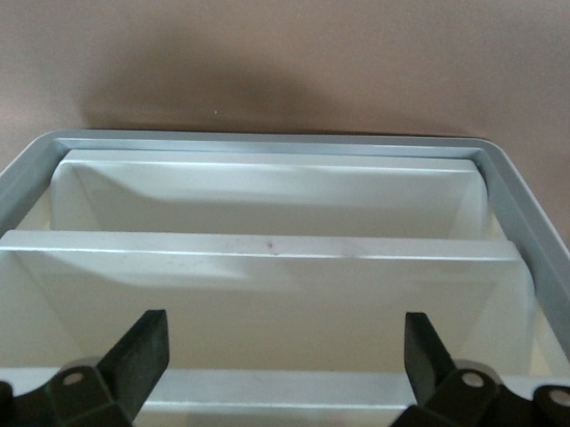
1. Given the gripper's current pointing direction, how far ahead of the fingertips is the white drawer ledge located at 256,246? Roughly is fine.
3 cm
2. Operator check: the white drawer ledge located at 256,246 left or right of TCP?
left
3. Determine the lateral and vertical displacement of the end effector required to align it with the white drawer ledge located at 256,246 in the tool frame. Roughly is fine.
left by 2 cm, up by 3 cm
